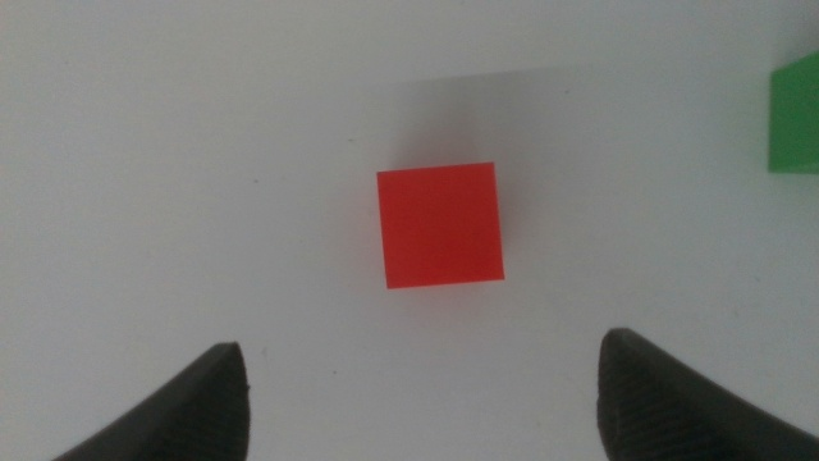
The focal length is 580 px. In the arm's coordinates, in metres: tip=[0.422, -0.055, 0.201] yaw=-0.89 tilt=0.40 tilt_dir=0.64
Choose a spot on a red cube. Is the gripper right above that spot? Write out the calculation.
Red cube: at (439, 224)
Where the gripper would land: (415, 306)
Offset right in the image ≈ 0.012 m
Offset up in the image ≈ 0.038 m
Image right, in the arm's axes = (cos(yaw), sin(yaw)) = (cos(-0.89), sin(-0.89)) = (0.629, -0.777)
Image up, in the arm's axes = (-sin(yaw), cos(yaw)) = (0.777, 0.629)
Move = offset right × image right + offset up × image up = 0.012 × (0.629, -0.777) + 0.038 × (0.777, 0.629) = (0.037, 0.015) m
New position = tip + move = (0.422, -0.055) + (0.037, 0.015) = (0.459, -0.040) m
Length of the move = √(0.037² + 0.015²) = 0.040 m
Lined up (within 0.02 m)? 0.040 ≥ 0.02, so no
